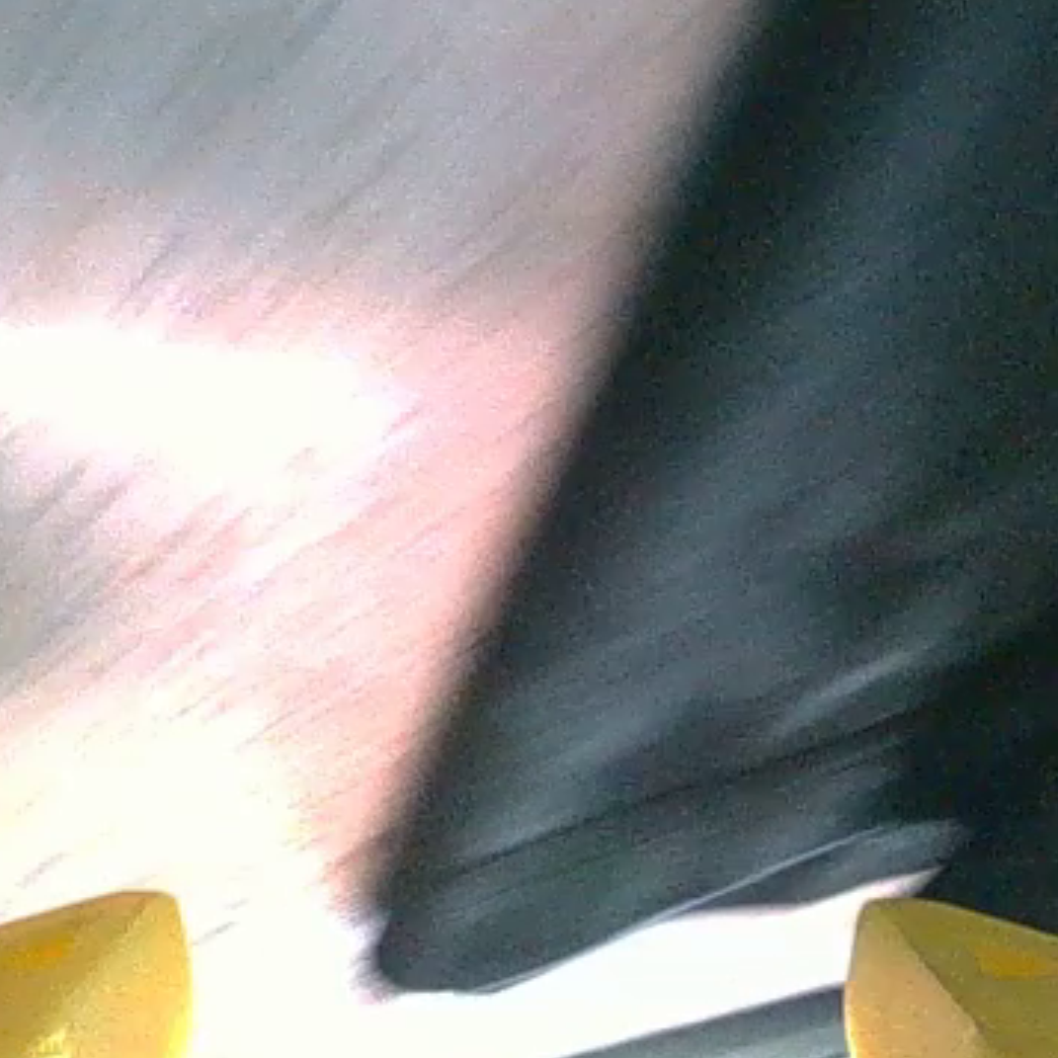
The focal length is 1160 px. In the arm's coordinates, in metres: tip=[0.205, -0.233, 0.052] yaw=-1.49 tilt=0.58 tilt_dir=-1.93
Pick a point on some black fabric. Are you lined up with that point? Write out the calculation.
Black fabric: pixel (1006, 440)
Where the gripper would land: (314, 635)
Error right in the picture ≈ 0.096 m
Error up in the picture ≈ -0.006 m, after correcting for the viewing angle (in raw pixels, the point is above the landing spot)
Picture right, in the arm's axes = (cos(yaw), sin(yaw)) = (cos(-1.49), sin(-1.49)) = (0.081, -0.997)
Picture up, in the arm's axes = (-sin(yaw), cos(yaw)) = (0.997, 0.081)
Move = error right · picture right + error up · picture up = 0.096 · (0.081, -0.997) + (-0.006) · (0.997, 0.081) = (0.002, -0.096) m
New position = tip + move = (0.205, -0.233) + (0.002, -0.096) = (0.207, -0.329) m
Distance to move = √(0.002² + (-0.096)²) = 0.096 m
Lined up (within 0.02 m)? 0.096 ≥ 0.02, so no
